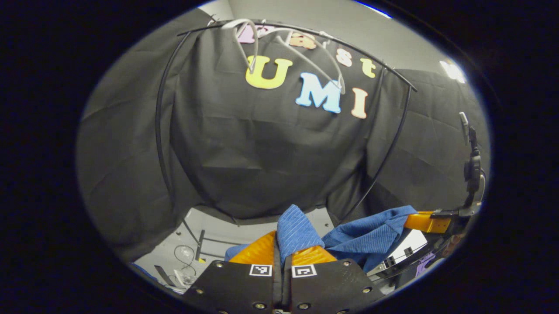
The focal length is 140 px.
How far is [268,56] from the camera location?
744mm

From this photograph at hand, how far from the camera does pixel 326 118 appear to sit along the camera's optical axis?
936mm

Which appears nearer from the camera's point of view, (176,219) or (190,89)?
(190,89)

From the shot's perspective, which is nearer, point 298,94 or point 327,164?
point 298,94

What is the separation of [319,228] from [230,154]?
3.601 feet

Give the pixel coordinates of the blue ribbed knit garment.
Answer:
(369,238)

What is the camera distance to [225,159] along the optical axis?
3.158 feet

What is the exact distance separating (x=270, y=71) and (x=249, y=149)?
663 mm

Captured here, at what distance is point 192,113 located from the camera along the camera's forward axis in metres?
0.79

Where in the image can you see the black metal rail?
(297, 28)

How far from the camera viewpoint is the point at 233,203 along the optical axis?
1.15 m

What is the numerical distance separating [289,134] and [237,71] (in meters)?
0.64

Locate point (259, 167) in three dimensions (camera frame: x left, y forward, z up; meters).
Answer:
(0.149, 1.015, -0.074)

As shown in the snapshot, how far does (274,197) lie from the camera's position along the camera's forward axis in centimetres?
115.3

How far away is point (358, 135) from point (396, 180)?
56.7 centimetres

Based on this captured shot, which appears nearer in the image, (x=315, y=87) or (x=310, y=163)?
(x=315, y=87)

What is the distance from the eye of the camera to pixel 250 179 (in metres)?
1.05

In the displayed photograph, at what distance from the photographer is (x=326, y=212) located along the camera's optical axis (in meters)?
1.36

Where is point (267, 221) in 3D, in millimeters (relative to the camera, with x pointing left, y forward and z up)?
(117, 1192, -670)
